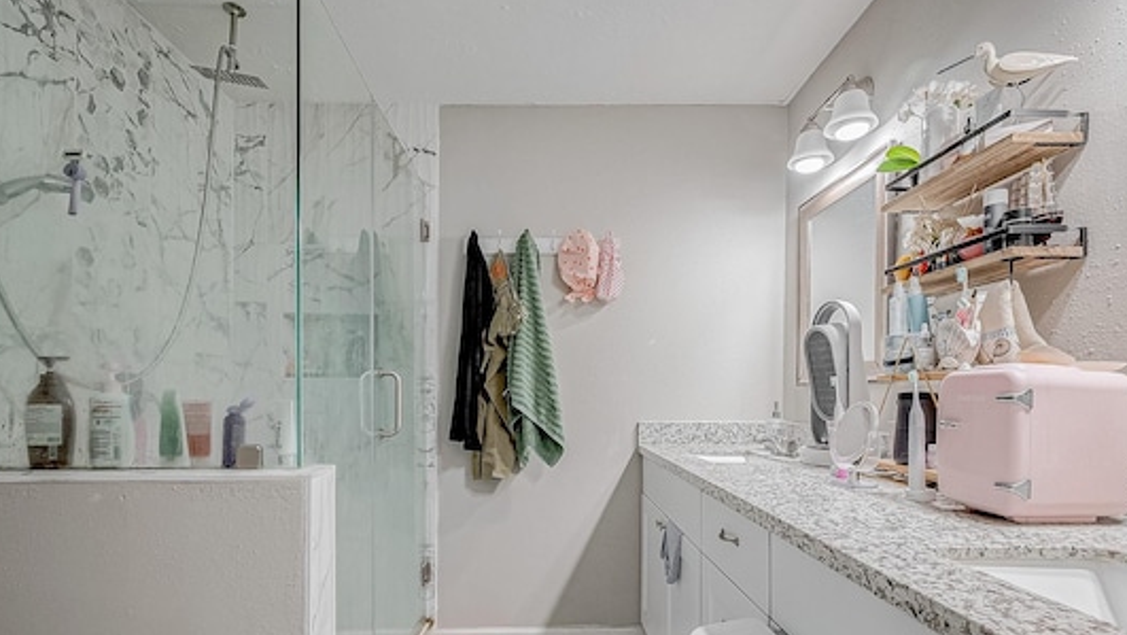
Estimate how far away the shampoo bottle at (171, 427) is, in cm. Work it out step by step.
Edge pixels: (167, 390), (174, 465)
Actual size ≈ 14.6 cm
Size in the image = sqrt((174 - 167)^2 + (465 - 390)^2) = 75 px
Focal length ≈ 550 px
Distance = focal length * actual size / size in the image = 550 * 14.6 / 75 = 107.1 cm
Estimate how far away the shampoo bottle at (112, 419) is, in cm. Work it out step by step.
Edge pixels: (108, 371), (110, 468)
Actual size ≈ 18.5 cm
Size in the image = sqrt((110 - 108)^2 + (468 - 371)^2) = 97 px
Distance = focal length * actual size / size in the image = 550 * 18.5 / 97 = 104.9 cm
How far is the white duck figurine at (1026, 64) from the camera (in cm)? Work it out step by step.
Edge pixels: (977, 45), (1077, 61)
Actual size ≈ 20.6 cm
Size in the image = sqrt((1077 - 977)^2 + (61 - 45)^2) = 101 px
Distance = focal length * actual size / size in the image = 550 * 20.6 / 101 = 112.2 cm
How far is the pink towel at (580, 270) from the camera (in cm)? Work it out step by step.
Edge pixels: (580, 229), (575, 302)
Actual size ≈ 31.0 cm
Size in the image = sqrt((580 - 575)^2 + (302 - 229)^2) = 73 px
Distance = focal length * actual size / size in the image = 550 * 31.0 / 73 = 233.6 cm
